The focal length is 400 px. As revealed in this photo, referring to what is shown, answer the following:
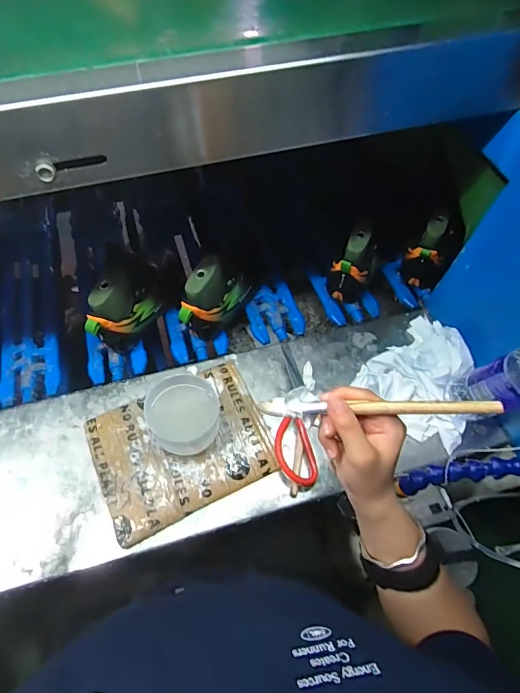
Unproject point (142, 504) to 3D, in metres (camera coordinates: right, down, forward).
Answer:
(-0.151, 0.202, 0.501)

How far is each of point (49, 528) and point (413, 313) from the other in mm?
645

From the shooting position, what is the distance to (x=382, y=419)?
0.351 meters

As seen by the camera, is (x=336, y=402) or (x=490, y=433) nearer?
(x=336, y=402)

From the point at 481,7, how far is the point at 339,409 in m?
0.669

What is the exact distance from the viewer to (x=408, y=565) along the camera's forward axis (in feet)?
1.213

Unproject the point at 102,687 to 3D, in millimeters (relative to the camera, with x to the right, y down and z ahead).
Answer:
(-94, 202, 231)

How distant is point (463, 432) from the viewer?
0.603 meters

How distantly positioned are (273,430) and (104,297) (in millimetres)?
312

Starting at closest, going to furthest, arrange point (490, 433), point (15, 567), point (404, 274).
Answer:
point (15, 567) < point (490, 433) < point (404, 274)

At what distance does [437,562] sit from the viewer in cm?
38.7

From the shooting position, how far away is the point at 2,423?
552 millimetres

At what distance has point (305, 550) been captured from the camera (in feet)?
2.094

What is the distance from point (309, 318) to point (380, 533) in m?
0.533

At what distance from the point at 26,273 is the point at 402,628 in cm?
80.4

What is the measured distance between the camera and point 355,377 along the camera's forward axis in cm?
63.3

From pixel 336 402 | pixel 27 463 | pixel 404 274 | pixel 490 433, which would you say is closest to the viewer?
pixel 336 402

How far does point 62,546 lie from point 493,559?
21.64 inches

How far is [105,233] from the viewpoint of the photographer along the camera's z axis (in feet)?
2.712

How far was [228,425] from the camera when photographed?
0.565 m

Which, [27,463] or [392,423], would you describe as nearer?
[392,423]

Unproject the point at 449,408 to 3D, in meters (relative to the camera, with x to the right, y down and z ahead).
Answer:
(0.147, 0.048, 0.324)

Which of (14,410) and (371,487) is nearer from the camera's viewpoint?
(371,487)
